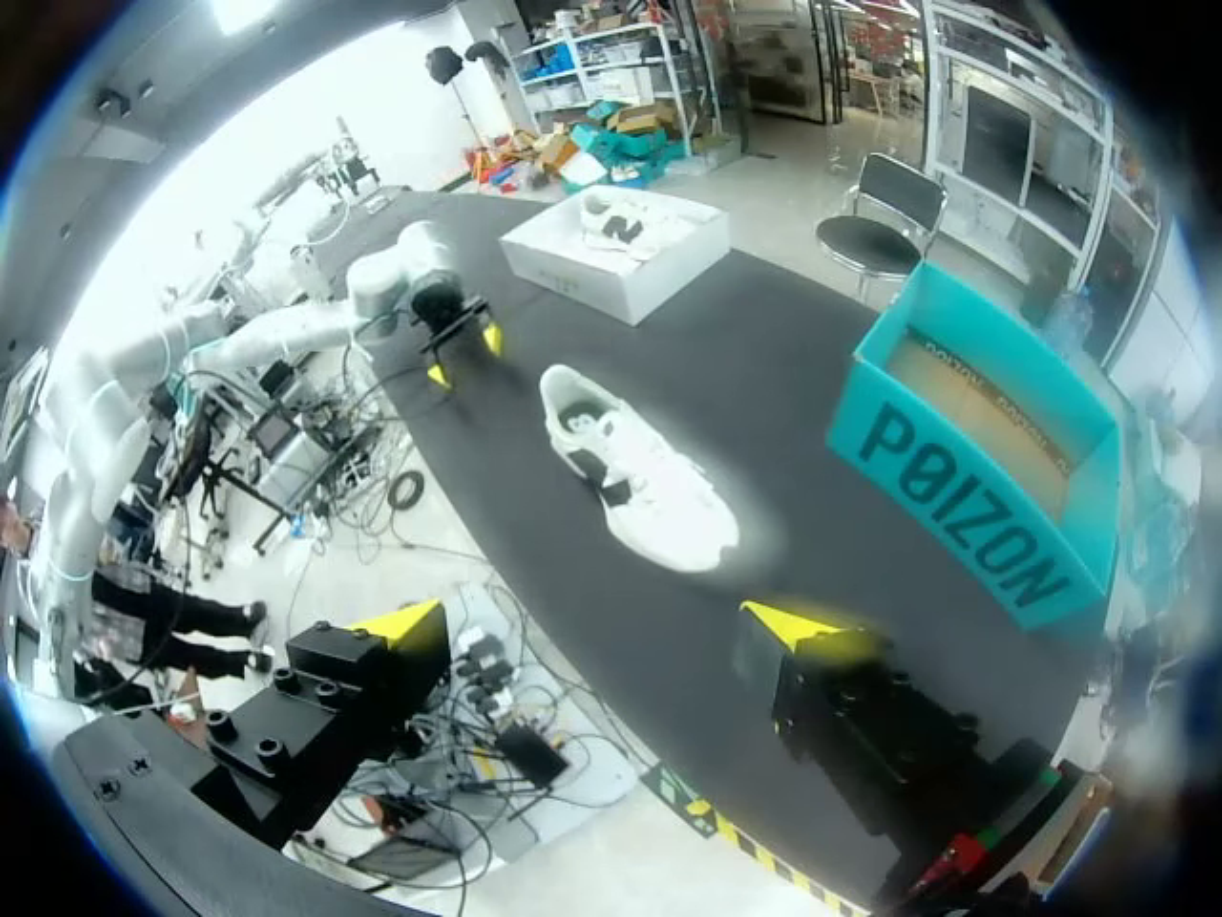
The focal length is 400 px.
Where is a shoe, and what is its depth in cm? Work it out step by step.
Pixel: (640, 476)
Edge pixels: (601, 505), (662, 435)
Size in pixels = √((662 - 601)² + (505 - 435)²) = 93 px
Physical size ≈ 9.9 cm
Distance = focal length · physical size / size in pixels = 400 · 9.9 / 93 = 42.6 cm
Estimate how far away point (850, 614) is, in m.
0.350
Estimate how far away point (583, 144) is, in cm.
252.3
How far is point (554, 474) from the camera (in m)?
0.534
